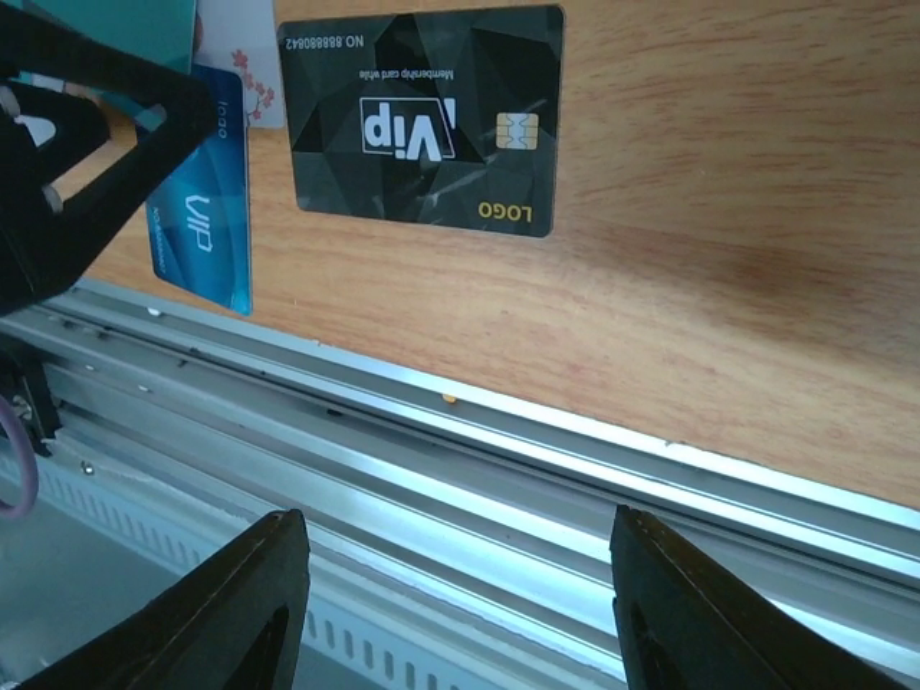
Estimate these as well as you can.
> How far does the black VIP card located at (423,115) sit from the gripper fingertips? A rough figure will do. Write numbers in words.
Eleven centimetres
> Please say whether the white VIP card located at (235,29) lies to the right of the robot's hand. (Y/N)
N
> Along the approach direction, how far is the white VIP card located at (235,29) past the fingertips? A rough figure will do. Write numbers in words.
Twelve centimetres
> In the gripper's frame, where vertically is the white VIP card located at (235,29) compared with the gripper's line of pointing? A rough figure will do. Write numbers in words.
Eight centimetres up
